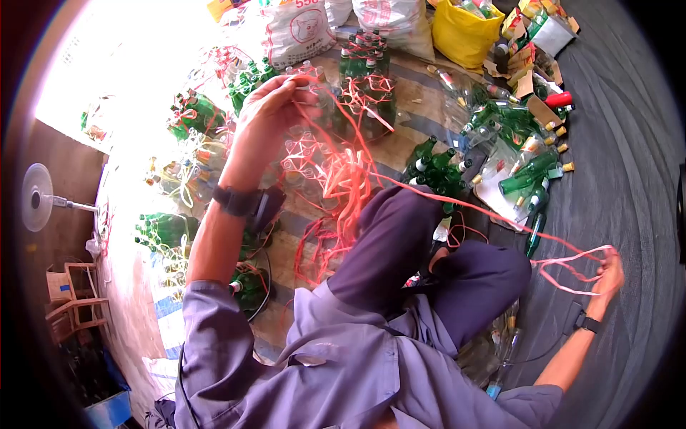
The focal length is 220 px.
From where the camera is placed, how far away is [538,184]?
0.761 meters

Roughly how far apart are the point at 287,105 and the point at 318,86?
52.4 centimetres

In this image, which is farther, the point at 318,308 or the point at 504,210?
the point at 504,210

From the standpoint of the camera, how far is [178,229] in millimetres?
695

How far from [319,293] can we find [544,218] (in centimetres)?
104.3

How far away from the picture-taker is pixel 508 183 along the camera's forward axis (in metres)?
0.797

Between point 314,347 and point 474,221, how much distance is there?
79.8cm

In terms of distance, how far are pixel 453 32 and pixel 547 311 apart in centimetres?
137.9

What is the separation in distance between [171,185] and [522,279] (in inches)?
50.69

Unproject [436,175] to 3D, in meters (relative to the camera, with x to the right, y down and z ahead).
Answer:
(0.272, -0.134, 0.718)

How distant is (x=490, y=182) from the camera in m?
0.844

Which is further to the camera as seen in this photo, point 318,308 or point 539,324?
point 539,324

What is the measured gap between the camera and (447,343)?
0.400m

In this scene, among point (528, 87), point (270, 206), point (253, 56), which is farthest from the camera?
point (253, 56)

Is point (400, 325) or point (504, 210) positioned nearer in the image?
point (400, 325)

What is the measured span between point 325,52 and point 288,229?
38.18 inches

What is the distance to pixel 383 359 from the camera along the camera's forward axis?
27.8 cm

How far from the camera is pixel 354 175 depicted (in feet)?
1.244

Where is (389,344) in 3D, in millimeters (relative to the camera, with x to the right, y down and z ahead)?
(54, 221, 327)

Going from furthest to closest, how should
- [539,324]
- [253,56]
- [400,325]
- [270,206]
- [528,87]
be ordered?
[253,56], [528,87], [539,324], [400,325], [270,206]

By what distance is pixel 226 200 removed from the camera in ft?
0.833

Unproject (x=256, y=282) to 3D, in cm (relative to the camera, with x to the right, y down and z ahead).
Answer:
(-36.3, 24.4, 70.7)

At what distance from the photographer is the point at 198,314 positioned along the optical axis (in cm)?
20.9
